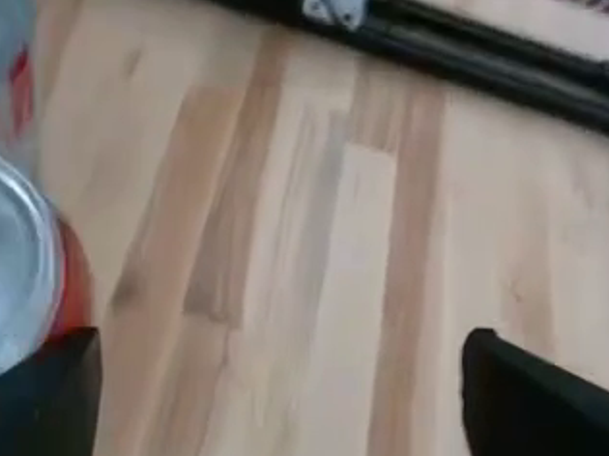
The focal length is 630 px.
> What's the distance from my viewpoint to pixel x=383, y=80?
around 22.0 inches
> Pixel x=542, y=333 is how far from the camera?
around 19.1 inches
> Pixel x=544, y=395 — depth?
around 3.3 inches
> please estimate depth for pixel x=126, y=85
around 18.3 inches
